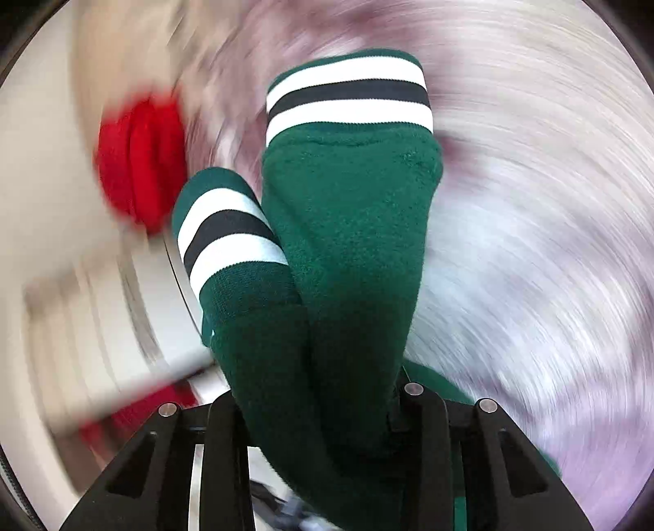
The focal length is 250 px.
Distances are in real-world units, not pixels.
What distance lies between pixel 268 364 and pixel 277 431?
0.020 meters

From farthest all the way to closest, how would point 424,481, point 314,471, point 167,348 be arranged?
point 167,348 → point 314,471 → point 424,481

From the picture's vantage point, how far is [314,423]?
65 mm

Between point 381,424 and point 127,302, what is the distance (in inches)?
74.11

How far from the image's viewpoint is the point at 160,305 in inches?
55.78

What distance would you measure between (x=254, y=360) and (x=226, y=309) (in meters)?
0.017

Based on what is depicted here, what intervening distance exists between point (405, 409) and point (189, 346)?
5.319 feet

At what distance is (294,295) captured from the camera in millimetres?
73

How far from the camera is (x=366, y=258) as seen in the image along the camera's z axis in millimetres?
69

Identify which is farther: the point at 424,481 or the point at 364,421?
the point at 364,421

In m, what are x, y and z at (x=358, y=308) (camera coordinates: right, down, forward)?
(0.009, 0.009, 0.068)

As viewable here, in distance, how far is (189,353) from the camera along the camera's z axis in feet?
4.563

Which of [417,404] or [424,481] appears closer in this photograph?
[424,481]

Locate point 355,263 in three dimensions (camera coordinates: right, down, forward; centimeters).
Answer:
(0.9, -0.4, 6.9)

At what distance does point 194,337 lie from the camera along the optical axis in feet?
4.630

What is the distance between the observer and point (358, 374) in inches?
2.62

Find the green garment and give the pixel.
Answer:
[348,228]

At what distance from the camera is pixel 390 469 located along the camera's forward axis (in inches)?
2.40
